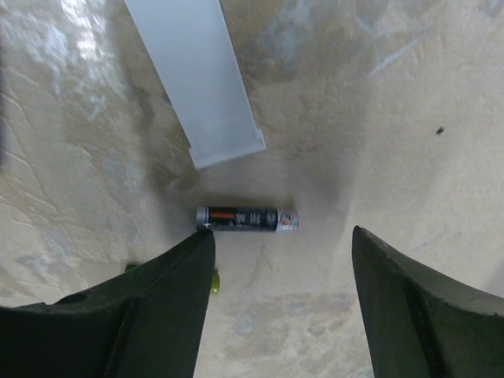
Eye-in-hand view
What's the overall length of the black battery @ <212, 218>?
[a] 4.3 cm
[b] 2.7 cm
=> [a] 4.3 cm
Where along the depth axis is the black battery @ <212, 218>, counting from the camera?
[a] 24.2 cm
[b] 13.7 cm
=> [b] 13.7 cm
